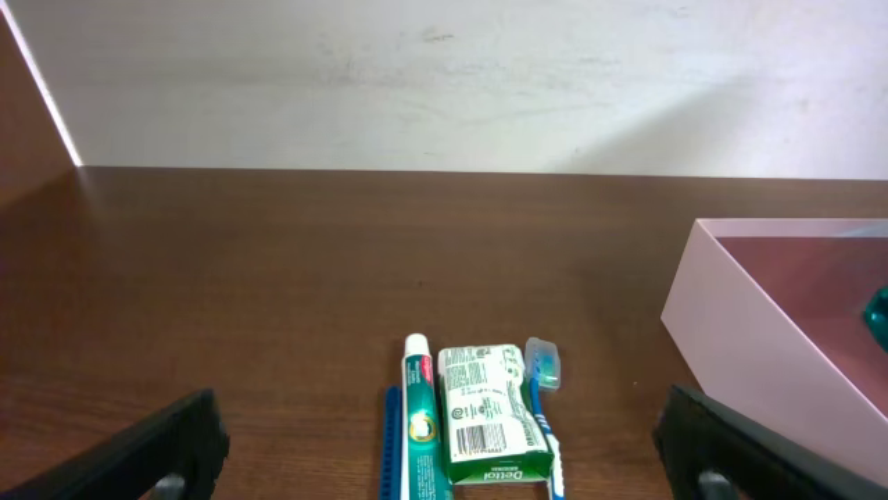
> Hey, in this wrist-cam shot, is the green packet at (497, 452) down or up from the blue toothbrush at (541, 352)?
Down
> Tell me: right or left, which direction moves the gripper toward the green packet at (497, 452)?
Right
> In this image, should the gripper shift left or right to widen the gap between itself and the blue toothbrush at (541, 352)?
Left
